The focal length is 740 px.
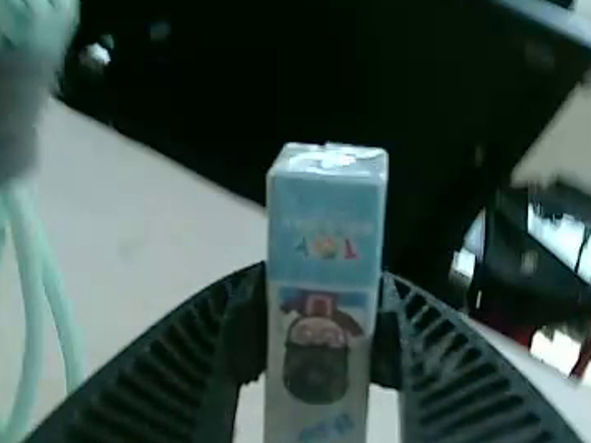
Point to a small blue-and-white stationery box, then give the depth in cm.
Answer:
(326, 349), 12.8 cm

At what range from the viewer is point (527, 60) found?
0.609 metres

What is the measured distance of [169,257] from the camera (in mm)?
482

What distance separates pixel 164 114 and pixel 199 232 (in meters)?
0.258

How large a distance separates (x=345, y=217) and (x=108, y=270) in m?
0.348

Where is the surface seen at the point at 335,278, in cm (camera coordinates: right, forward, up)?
(0.7, 12.3, -0.9)

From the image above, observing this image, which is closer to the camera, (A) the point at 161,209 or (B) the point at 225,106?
(A) the point at 161,209

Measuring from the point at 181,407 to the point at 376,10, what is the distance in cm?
57.5

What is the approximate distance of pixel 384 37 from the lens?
0.636 metres

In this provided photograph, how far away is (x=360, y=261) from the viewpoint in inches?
4.81

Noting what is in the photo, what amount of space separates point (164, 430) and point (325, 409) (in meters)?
0.044

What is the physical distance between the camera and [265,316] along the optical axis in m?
0.130

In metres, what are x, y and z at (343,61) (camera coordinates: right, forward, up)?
(0.043, 0.658, 0.143)

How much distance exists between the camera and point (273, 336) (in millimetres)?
128

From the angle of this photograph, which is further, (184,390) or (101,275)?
(101,275)

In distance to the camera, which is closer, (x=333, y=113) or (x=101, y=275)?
(x=101, y=275)

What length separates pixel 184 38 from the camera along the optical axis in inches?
27.52

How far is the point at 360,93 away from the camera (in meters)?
0.668
